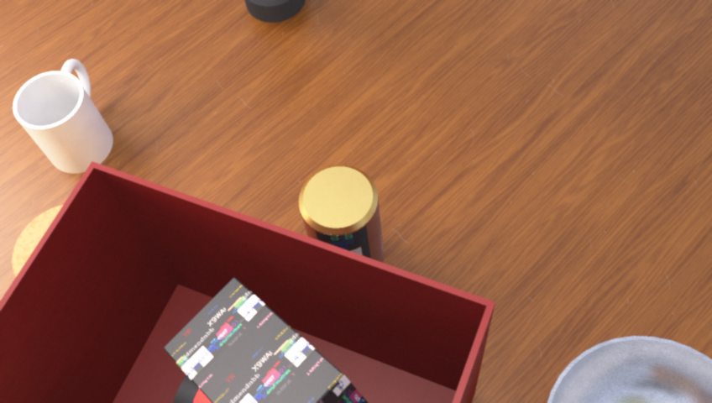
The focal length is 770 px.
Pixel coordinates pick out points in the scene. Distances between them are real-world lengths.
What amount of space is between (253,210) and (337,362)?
0.182 m

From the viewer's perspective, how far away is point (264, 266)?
0.589 meters

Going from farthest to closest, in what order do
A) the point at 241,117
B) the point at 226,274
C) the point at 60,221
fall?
the point at 241,117 → the point at 226,274 → the point at 60,221

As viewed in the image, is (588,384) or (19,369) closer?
(19,369)

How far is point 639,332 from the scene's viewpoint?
68.9cm

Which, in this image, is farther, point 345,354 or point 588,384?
point 345,354

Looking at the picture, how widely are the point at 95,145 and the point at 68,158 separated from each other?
29 millimetres

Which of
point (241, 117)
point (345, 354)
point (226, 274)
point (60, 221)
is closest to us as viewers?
point (60, 221)

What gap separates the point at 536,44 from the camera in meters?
0.851

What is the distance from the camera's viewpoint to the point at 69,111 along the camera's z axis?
82.8cm

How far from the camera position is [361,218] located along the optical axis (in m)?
0.626

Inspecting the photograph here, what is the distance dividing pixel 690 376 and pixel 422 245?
258 millimetres

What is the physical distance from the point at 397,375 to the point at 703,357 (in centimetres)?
25.2

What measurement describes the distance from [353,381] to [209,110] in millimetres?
341

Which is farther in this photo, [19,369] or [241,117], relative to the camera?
[241,117]

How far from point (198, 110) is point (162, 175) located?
8.7 cm

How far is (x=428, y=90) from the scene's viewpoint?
0.832 m

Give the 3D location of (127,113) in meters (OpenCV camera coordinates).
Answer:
(-0.251, -0.096, 0.848)

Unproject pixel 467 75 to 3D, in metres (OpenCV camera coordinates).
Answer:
(0.120, -0.136, 0.838)

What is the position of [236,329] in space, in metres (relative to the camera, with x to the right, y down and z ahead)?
(-0.074, 0.080, 0.481)

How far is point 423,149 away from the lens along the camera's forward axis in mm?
797

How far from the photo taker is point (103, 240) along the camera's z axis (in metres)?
0.594

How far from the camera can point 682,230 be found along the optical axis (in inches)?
28.83
